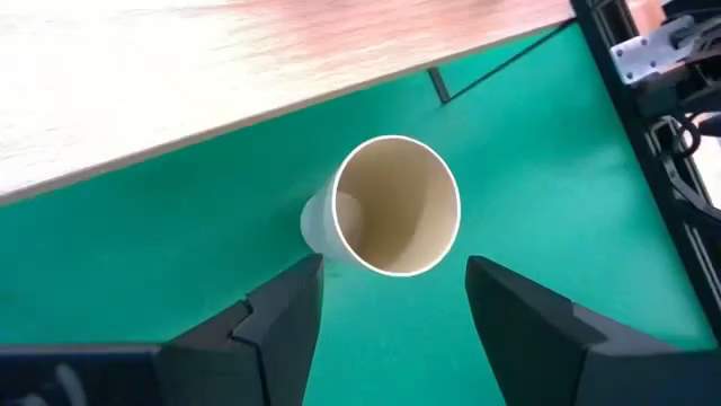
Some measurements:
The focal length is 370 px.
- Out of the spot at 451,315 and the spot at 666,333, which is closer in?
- The spot at 451,315.
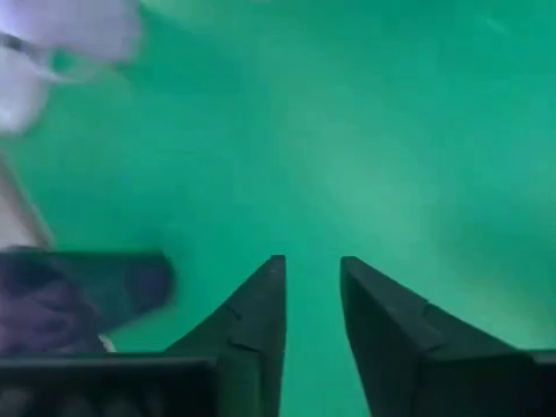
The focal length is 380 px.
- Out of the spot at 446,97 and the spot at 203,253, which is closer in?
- The spot at 446,97.
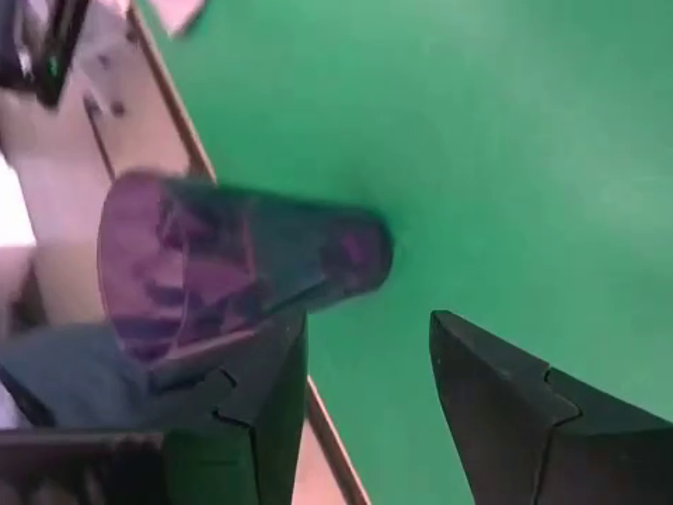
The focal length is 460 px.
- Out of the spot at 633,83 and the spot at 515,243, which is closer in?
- The spot at 633,83.
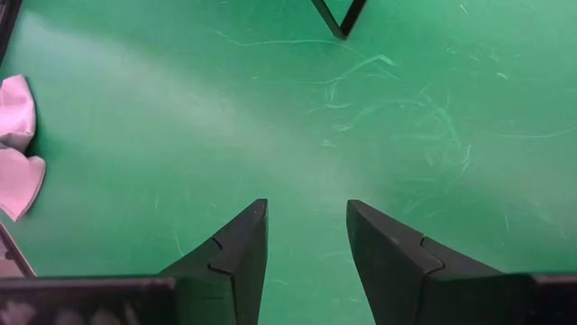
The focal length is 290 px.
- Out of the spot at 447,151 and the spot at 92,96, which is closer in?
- The spot at 447,151.
